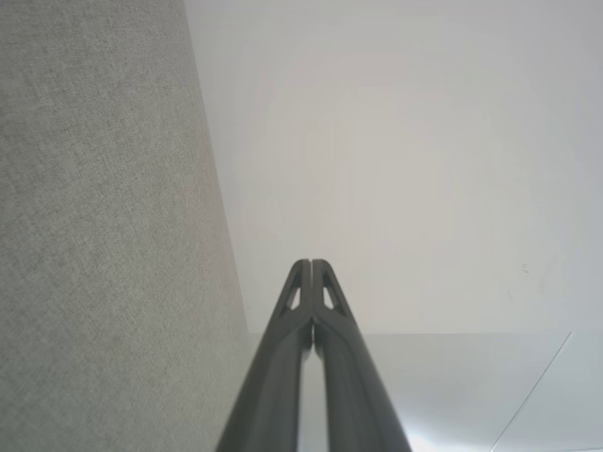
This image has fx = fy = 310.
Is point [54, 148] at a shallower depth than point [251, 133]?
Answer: yes
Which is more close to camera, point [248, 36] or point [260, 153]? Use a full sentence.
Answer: Between point [248, 36] and point [260, 153], the one more in the foreground is point [248, 36].
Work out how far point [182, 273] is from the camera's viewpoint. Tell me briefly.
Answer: The photo places point [182, 273] at a depth of 0.31 m.
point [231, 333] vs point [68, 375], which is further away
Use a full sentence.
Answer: Given point [231, 333] and point [68, 375], the farther one from the lens is point [231, 333].
